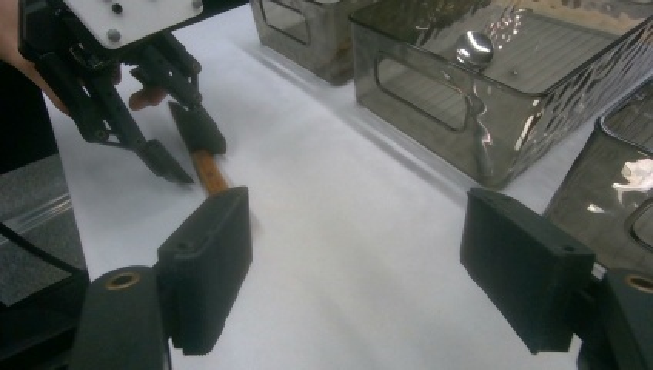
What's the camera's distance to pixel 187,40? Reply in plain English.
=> It's 43.0 cm away.
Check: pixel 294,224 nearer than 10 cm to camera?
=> no
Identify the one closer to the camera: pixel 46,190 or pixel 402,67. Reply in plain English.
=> Pretty sure it's pixel 402,67.
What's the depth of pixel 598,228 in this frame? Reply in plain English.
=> Roughly 17.2 cm.
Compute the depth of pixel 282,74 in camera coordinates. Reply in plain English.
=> It's about 35.3 cm away.
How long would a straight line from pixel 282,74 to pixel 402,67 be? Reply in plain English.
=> That's roughly 15.9 cm.
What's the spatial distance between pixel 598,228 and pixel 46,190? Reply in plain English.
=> It's about 159.1 cm.
